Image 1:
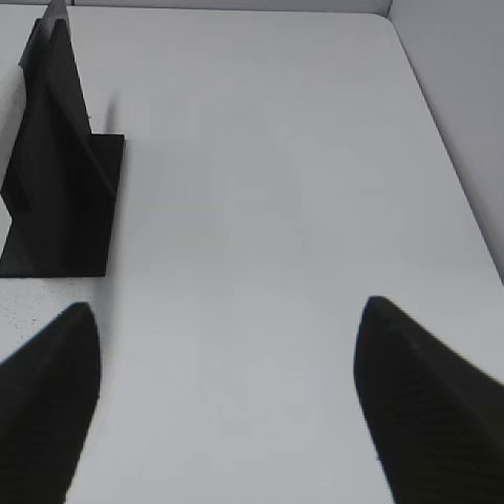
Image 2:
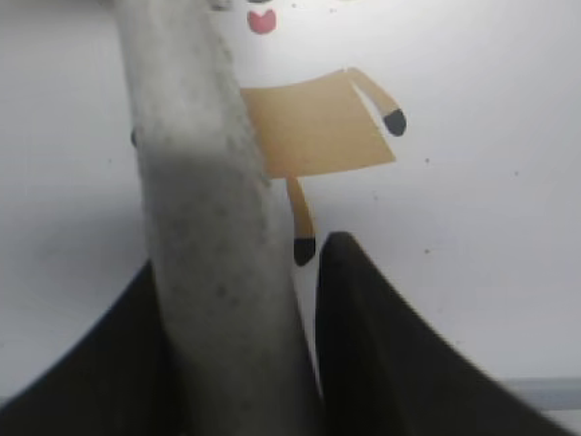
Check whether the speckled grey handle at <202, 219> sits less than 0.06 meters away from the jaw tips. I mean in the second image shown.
yes

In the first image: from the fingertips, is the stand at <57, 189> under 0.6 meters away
yes

